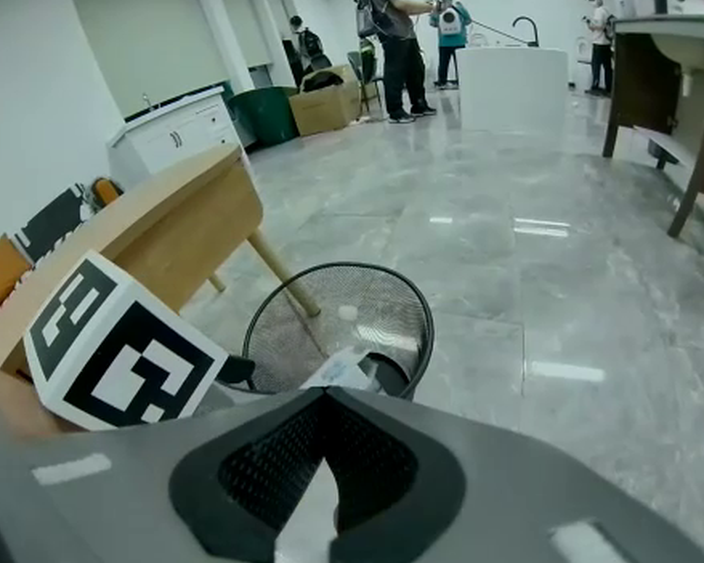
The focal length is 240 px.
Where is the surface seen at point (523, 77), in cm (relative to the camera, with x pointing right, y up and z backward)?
(111.6, 125.5, -108.6)

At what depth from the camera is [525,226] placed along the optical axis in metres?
0.71

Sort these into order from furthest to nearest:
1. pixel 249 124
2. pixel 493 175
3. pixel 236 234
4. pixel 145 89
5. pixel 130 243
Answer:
pixel 249 124, pixel 145 89, pixel 493 175, pixel 236 234, pixel 130 243

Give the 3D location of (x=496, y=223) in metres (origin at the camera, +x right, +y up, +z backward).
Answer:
(0.487, 0.189, -0.750)

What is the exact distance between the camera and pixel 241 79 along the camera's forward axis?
2.27 meters

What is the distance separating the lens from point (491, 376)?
1.448 ft

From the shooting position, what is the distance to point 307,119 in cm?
227.8

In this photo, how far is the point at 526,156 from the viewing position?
1057 millimetres

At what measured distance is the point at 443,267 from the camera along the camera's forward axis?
671 mm

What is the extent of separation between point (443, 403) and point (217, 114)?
8.289 ft

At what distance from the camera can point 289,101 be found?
217.1 centimetres

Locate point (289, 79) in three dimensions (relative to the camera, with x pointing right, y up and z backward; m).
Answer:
(-0.902, 3.103, -2.971)

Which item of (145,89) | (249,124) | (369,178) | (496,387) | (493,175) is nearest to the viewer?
(496,387)

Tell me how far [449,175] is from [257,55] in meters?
3.54

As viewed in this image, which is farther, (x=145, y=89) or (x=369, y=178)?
(x=145, y=89)

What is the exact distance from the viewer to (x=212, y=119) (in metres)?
1.67

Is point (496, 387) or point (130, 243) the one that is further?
point (496, 387)

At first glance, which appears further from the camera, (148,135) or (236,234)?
(148,135)

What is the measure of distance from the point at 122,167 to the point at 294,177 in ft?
5.00

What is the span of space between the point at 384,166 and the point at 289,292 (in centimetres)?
115.3

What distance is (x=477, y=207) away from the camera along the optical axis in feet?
2.73

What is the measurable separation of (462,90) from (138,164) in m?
2.38

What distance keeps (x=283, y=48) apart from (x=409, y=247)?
3973mm
